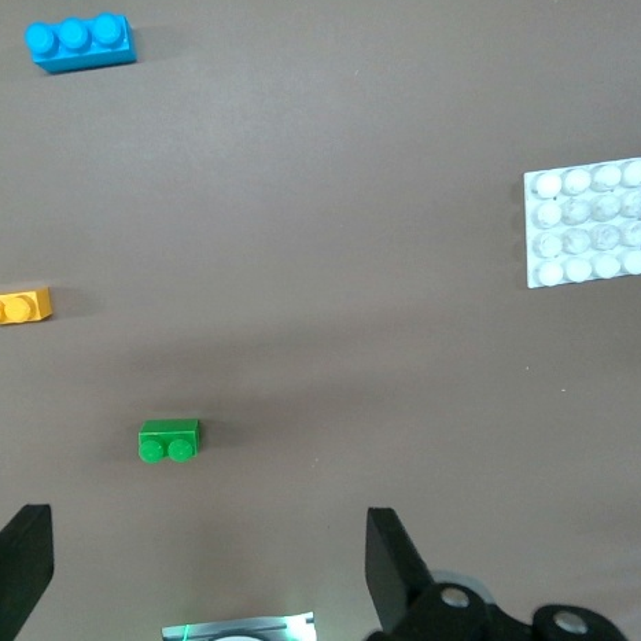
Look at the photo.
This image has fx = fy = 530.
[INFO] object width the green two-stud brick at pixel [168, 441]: 1.7 inches
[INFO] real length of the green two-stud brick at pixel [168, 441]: 2.6 inches
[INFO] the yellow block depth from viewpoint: 21.2 inches
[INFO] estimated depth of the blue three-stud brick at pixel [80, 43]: 19.6 inches
